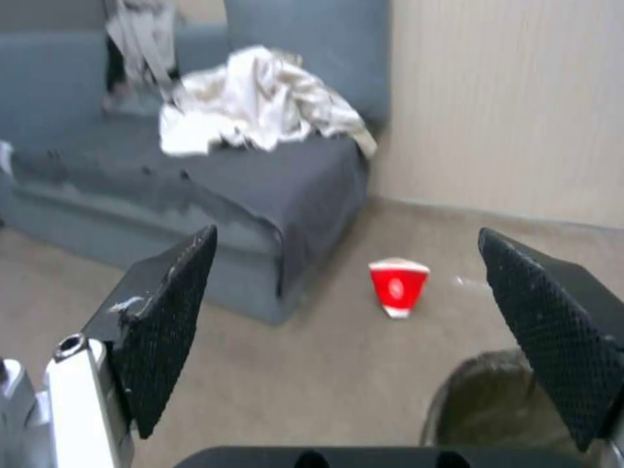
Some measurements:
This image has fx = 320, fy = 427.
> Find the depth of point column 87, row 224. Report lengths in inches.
40.8 in
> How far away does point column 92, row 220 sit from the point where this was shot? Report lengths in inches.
39.8 in
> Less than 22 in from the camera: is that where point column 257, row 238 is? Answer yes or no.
no
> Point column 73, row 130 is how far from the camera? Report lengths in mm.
1196 mm
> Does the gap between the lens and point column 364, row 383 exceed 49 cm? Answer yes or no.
yes
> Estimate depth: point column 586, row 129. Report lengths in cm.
110.0 cm
